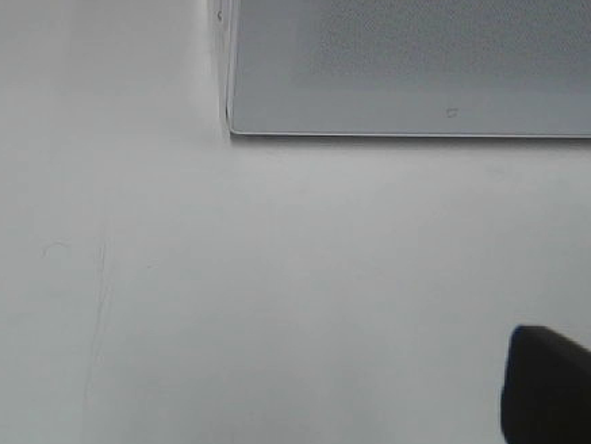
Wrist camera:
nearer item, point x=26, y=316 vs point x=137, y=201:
Point x=26, y=316.
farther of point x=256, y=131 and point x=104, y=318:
Point x=256, y=131.
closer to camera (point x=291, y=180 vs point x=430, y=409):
Point x=430, y=409.
